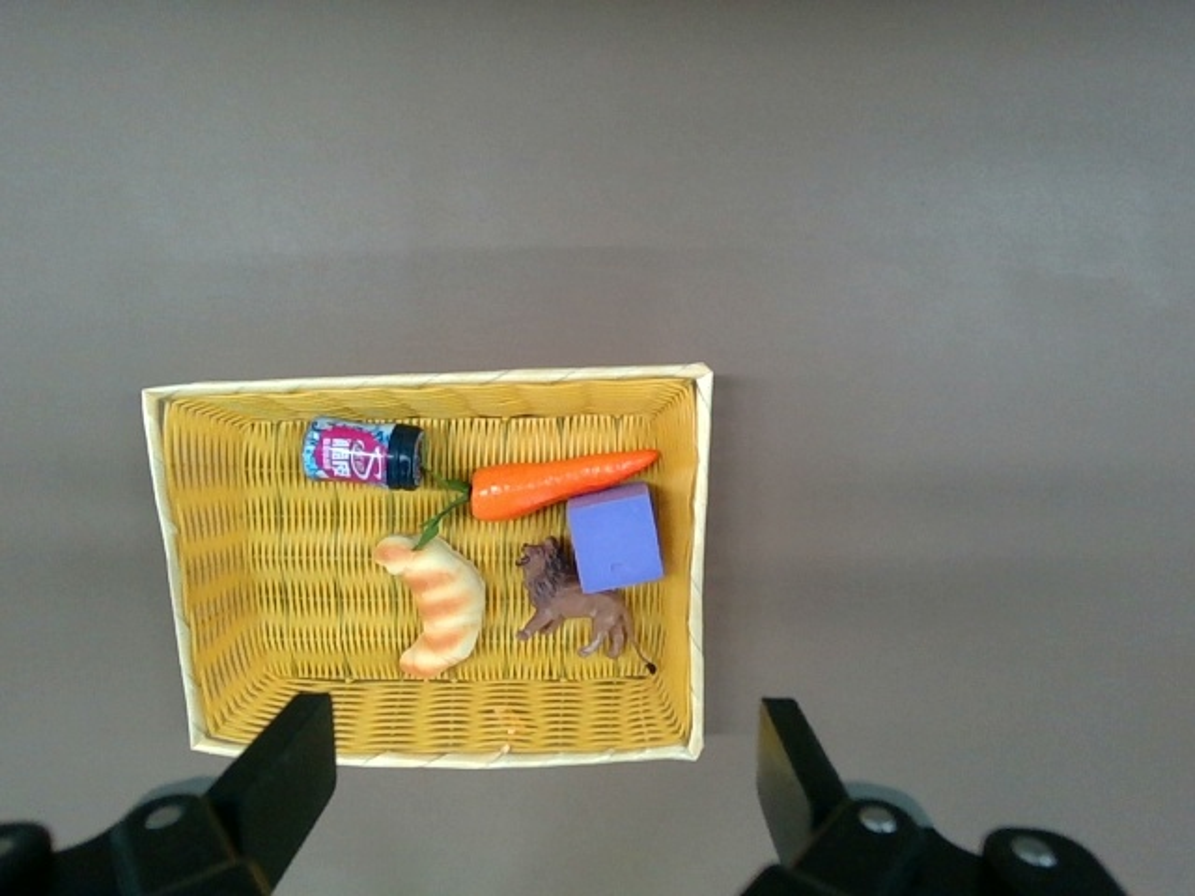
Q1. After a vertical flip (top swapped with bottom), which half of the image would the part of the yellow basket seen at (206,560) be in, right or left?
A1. Left

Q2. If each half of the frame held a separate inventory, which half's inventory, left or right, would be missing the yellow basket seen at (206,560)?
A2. Right

